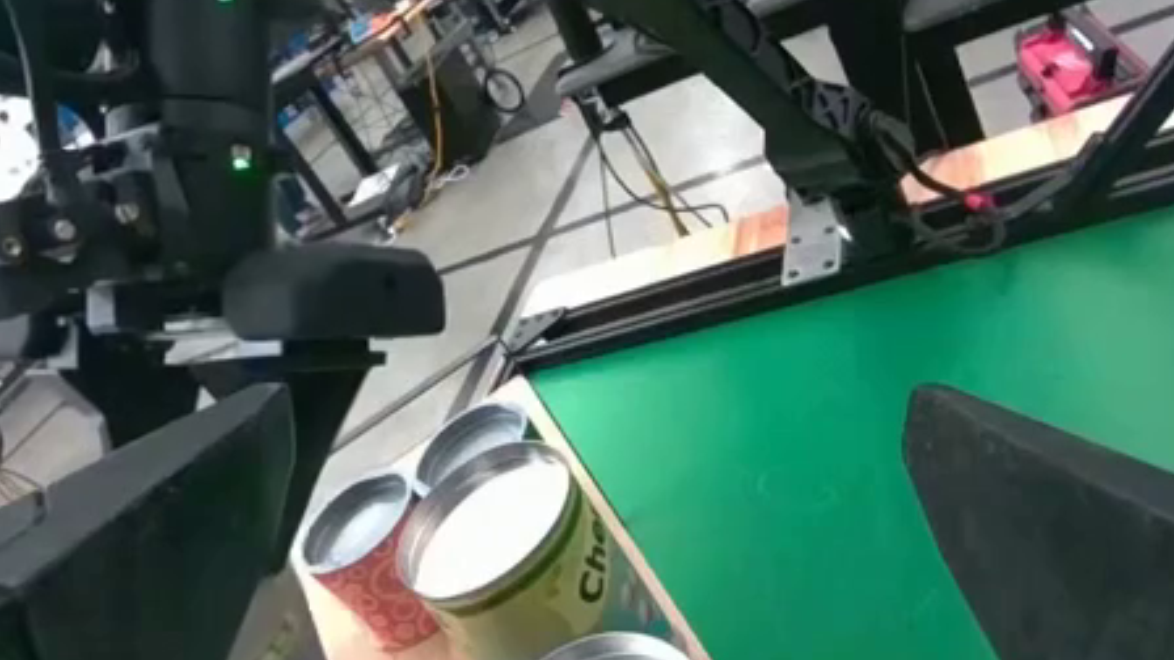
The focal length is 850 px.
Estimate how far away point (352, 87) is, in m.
5.022
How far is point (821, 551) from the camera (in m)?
0.508
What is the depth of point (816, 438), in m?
0.585
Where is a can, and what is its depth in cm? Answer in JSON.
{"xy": [509, 561], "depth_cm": 25.9}
